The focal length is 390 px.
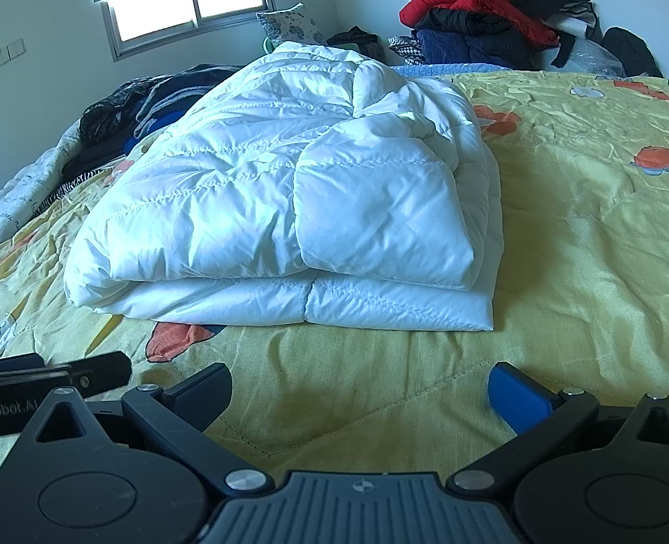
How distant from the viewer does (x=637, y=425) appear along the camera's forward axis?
2.36 inches

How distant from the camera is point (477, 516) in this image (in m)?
0.05

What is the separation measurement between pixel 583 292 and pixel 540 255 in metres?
0.04

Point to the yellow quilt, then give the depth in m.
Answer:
(628, 251), 0.182 m

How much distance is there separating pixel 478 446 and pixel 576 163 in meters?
0.28

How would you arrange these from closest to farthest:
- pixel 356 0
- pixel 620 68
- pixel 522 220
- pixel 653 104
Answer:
pixel 522 220
pixel 653 104
pixel 620 68
pixel 356 0

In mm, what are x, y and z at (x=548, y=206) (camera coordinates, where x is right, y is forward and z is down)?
(146, 236, -46)

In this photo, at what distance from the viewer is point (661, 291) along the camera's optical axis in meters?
0.15

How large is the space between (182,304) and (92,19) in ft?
6.91

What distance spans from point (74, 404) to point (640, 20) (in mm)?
2275

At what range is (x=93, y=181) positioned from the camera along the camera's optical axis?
510mm

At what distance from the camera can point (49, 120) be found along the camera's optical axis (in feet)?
4.66

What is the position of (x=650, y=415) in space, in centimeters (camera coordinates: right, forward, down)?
(7.4, 6.5, 3.4)

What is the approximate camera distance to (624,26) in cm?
123.3

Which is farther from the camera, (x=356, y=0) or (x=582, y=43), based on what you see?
(x=356, y=0)

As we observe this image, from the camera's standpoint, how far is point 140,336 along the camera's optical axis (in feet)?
0.71

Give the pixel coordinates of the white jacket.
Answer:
(289, 219)

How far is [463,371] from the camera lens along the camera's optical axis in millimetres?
153

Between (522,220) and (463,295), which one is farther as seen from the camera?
(522,220)
